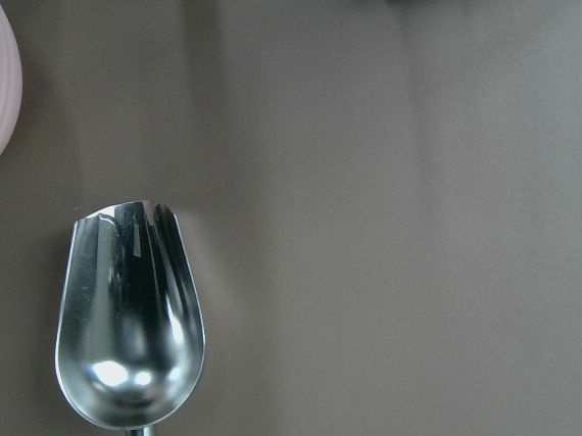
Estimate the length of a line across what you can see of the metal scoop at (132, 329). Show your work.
Physical size ≈ 14.8 cm
Edge pixels: (119, 429), (149, 201)
Apparent size = √((149 - 119)² + (429 - 201)²) = 230 px
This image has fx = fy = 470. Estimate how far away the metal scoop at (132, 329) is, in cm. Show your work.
Distance = focal length · physical size / apparent size = 470 · 14.8 / 230 = 30.2 cm
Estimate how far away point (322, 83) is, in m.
0.324
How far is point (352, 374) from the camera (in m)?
0.336
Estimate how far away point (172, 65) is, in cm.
32.5
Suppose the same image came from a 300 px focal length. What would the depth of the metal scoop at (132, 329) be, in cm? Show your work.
Distance = focal length · physical size / apparent size = 300 · 14.8 / 230 = 19.3 cm
